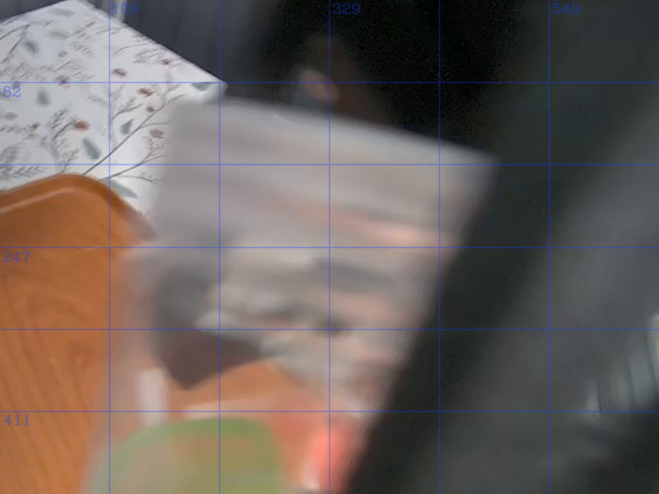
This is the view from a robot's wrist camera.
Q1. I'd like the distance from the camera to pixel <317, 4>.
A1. 95 mm.

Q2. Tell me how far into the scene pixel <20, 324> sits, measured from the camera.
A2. 296 mm.

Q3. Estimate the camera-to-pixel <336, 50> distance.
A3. 99 mm.

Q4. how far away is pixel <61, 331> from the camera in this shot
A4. 307 mm.

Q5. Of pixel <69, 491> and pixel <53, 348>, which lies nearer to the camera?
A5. Pixel <69, 491>.

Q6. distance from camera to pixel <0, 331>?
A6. 286 mm.

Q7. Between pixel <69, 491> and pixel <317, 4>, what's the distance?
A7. 260 mm.

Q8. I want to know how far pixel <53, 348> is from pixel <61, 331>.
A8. 13 mm.

